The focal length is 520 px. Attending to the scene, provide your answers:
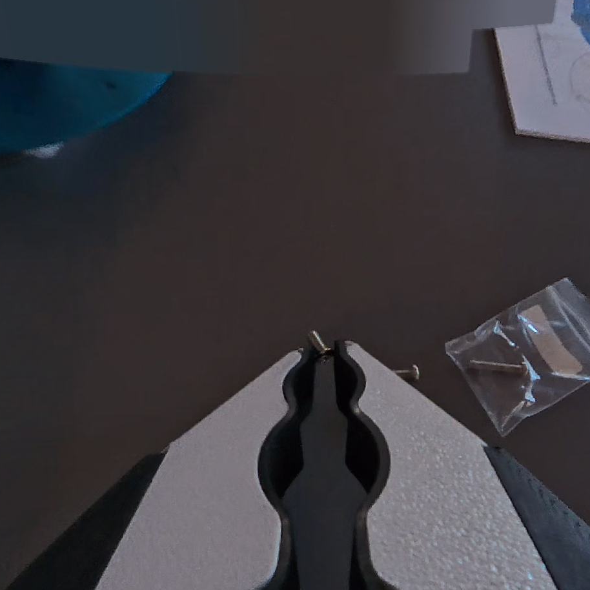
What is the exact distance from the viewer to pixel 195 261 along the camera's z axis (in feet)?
0.611

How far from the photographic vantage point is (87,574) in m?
0.069

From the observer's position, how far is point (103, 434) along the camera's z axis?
0.154 metres

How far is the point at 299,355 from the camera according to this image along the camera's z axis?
128 mm

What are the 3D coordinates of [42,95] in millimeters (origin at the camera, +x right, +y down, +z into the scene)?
(-73, -55, 175)

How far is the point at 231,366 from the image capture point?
170 millimetres

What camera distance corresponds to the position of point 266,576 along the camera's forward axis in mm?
66

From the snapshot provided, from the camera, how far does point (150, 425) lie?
0.157 m

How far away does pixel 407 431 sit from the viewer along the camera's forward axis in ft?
0.315

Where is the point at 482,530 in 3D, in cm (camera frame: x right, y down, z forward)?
(2.9, 3.6, 7.2)

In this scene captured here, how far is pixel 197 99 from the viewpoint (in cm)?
22.0
